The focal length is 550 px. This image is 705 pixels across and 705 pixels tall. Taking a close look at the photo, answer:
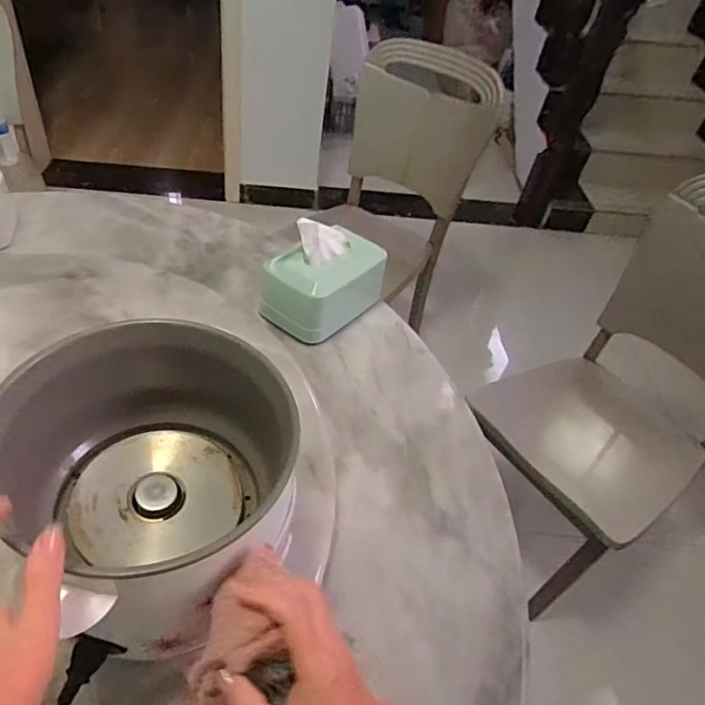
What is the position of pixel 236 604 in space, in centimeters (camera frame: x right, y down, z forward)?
(-7.4, 15.7, 32.4)

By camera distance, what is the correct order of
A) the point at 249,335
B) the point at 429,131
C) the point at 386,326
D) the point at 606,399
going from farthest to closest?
the point at 429,131, the point at 606,399, the point at 386,326, the point at 249,335

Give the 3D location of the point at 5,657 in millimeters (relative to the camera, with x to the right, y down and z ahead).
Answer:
(-163, 143, 230)

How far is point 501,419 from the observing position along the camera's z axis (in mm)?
1717

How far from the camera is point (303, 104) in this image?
2.12 metres

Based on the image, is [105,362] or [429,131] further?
[429,131]

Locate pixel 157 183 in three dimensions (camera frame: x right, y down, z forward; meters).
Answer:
(-0.911, -0.774, 2.459)

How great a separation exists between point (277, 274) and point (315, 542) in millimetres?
375

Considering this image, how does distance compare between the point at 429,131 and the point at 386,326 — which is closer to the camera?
the point at 386,326

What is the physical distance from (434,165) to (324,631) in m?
1.37

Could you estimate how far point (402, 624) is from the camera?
1.742ft

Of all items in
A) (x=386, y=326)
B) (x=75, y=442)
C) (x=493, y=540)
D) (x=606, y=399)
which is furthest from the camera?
(x=606, y=399)

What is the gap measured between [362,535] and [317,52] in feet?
6.24

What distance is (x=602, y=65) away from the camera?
2.24 metres

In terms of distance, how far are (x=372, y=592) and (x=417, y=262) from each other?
1.25m

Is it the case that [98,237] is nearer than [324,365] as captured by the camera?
No

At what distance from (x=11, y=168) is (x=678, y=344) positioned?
1.86 meters

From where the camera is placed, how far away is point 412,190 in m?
1.58

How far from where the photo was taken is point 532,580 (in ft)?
4.24

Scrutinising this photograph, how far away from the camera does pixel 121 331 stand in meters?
0.44

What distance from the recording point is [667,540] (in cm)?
147.9

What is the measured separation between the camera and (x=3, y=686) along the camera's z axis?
225 mm

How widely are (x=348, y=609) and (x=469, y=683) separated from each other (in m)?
0.12
